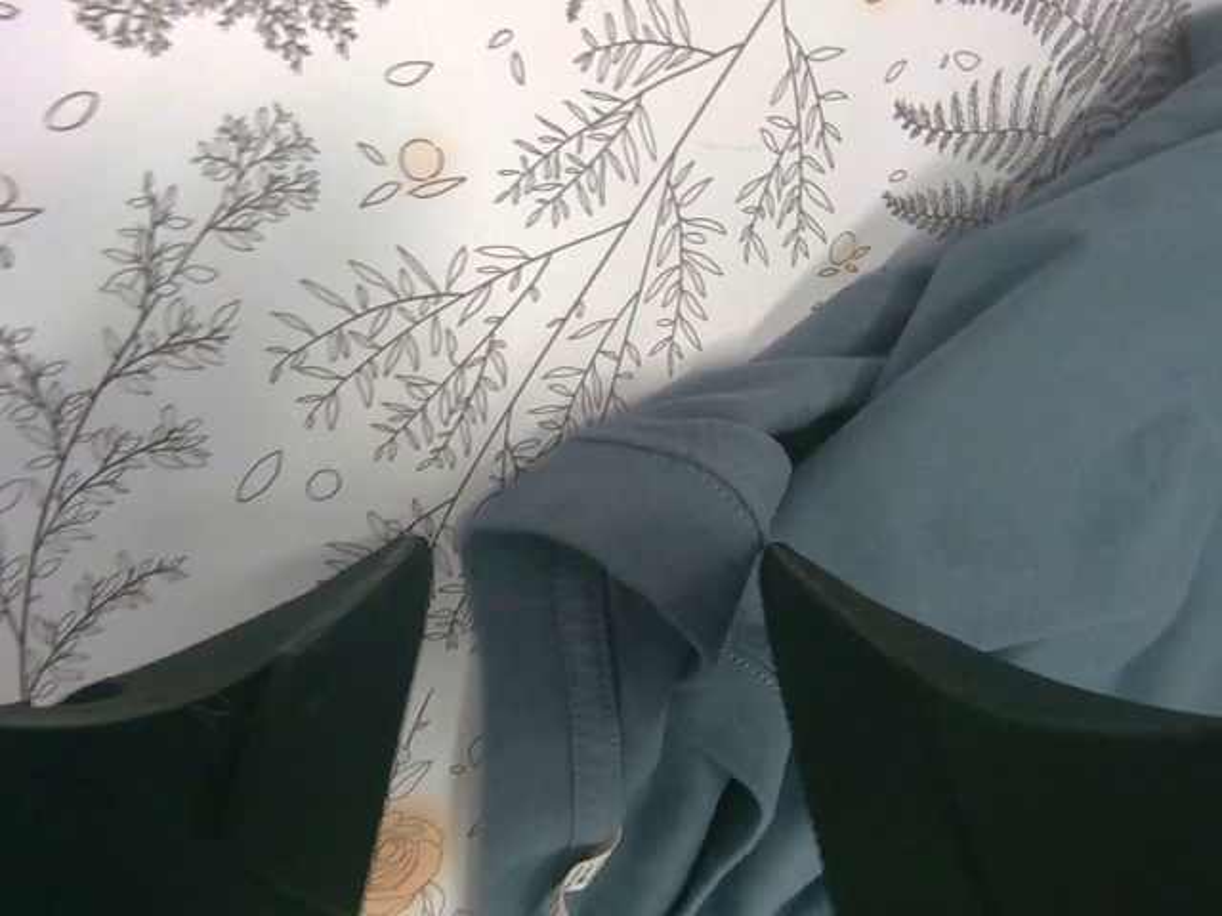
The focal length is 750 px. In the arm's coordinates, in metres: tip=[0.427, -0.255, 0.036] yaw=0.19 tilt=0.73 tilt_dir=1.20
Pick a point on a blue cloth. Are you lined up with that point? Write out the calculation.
Blue cloth: at (1016, 487)
Going straight down, the gripper lands at: (589, 555)
Gap right in the picture ≈ 0.091 m
Gap up in the picture ≈ 0.009 m
Picture right, in the arm's axes = (cos(yaw), sin(yaw)) = (cos(0.19), sin(0.19)) = (0.982, 0.189)
Picture up, in the arm's axes = (-sin(yaw), cos(yaw)) = (-0.189, 0.982)
Move = gap right * picture right + gap up * picture up = 0.091 * (0.982, 0.189) + 0.009 * (-0.189, 0.982) = (0.088, 0.026) m
Target = tip + move = (0.427, -0.255) + (0.088, 0.026) = (0.515, -0.229) m
Length of the move = sqrt(0.088^2 + 0.026^2) = 0.092 m
Lined up (within 0.02 m)? 0.092 >= 0.02, so no
